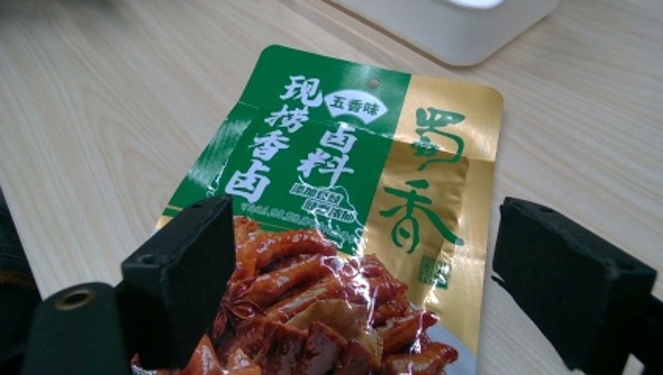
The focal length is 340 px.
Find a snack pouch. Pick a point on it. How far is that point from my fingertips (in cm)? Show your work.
Where the fingertips would meet: pixel (357, 207), depth ≈ 11.2 cm
Snack pouch: pixel (351, 150), depth ≈ 19.7 cm
Ahead = object depth − fingertip depth = 19.7 − 11.2 = 8.5 cm
Right of the fingertips ≈ 0.3 cm
Down from the fingertips ≈ -2.8 cm
Distance = √(ahead² + right² + down²) = √(8.5² + 0.3² + (-2.8)²) = 9.0 cm
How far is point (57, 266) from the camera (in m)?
0.175
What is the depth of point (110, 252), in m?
0.178
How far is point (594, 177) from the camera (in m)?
0.189
